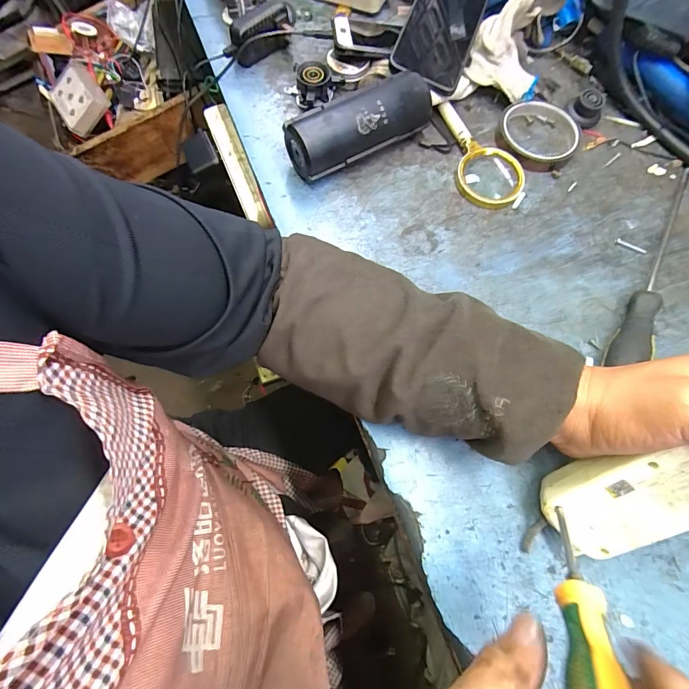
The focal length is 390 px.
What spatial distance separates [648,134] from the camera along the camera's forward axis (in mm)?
449

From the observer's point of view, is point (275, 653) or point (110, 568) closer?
point (110, 568)

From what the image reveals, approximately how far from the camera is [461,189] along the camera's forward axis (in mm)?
413

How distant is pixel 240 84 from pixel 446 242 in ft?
1.018

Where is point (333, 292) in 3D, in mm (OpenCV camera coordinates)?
(-8, -37, 277)

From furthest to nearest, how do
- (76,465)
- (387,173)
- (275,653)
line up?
(387,173) → (275,653) → (76,465)

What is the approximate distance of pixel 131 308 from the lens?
0.739 ft

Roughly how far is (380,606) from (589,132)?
1.059 metres

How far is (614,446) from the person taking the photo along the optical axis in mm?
237

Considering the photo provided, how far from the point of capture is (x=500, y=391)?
24.9cm

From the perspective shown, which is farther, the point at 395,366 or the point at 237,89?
the point at 237,89

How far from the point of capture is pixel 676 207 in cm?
41.9

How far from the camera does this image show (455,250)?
1.282 ft

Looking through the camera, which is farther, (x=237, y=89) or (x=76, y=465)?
(x=237, y=89)

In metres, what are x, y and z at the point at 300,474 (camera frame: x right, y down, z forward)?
(-0.064, 0.189, 0.574)

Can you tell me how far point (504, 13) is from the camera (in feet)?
1.431

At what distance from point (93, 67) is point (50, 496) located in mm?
734

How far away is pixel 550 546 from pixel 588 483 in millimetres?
72

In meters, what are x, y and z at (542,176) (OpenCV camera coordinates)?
(0.215, -0.182, 0.428)

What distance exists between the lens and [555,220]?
410mm

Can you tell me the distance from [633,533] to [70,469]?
33.8cm

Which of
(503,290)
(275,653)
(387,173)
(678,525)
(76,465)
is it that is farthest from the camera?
(387,173)

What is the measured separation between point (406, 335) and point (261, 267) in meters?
0.112
